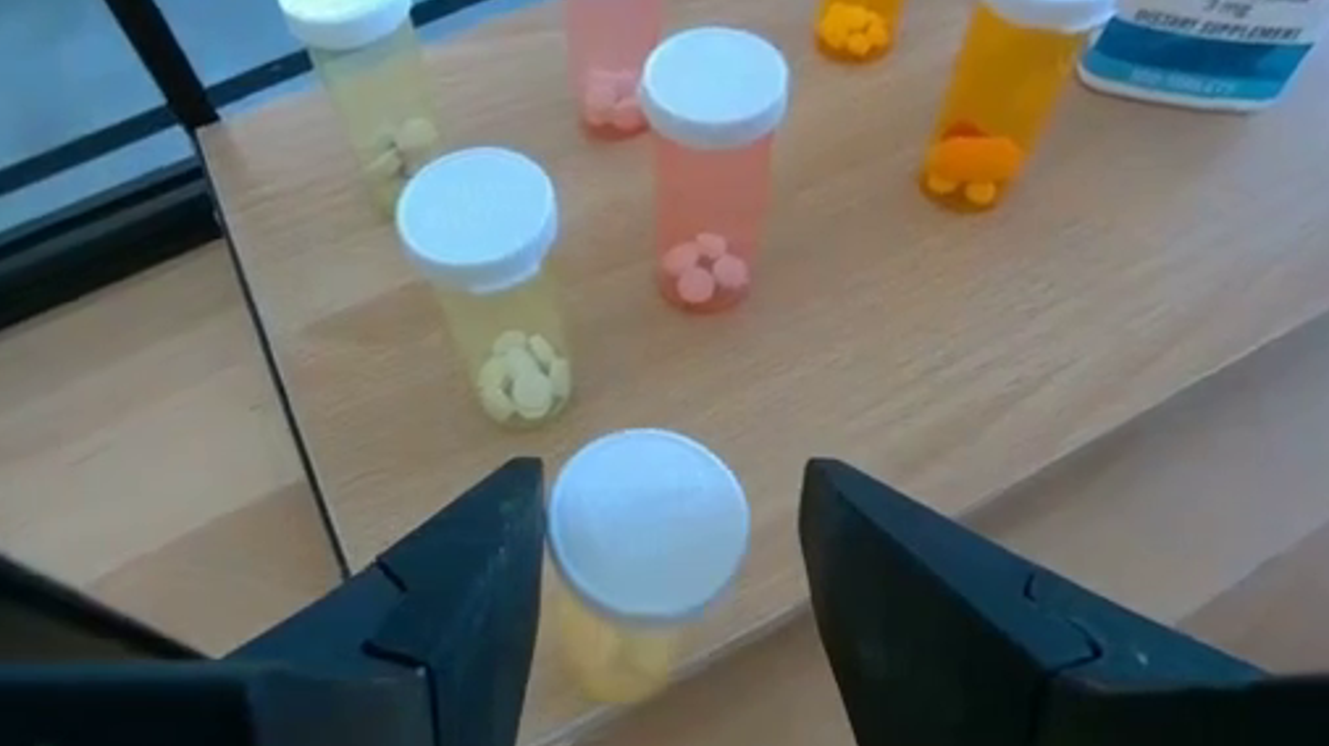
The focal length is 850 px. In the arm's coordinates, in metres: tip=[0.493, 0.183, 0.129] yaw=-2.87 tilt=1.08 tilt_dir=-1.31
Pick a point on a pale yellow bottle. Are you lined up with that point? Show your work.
Pale yellow bottle: at (644, 550)
Where the gripper would land if lowered vertically: (665, 524)
Gap right in the image ~ -0.003 m
Gap up in the image ~ -0.002 m
Image right, in the arm's axes = (cos(yaw), sin(yaw)) = (cos(-2.87), sin(-2.87)) = (-0.963, -0.268)
Image up, in the arm's axes = (-sin(yaw), cos(yaw)) = (0.268, -0.963)
Move = gap right * image right + gap up * image up = -0.003 * (-0.963, -0.268) + (-0.002) * (0.268, -0.963) = (0.002, 0.003) m
New position = tip + move = (0.493, 0.183) + (0.002, 0.003) = (0.495, 0.186) m
Distance to move = sqrt(0.002**2 + 0.003**2) = 0.004 m
Lined up (within 0.02 m)? 0.004 < 0.02, so yes
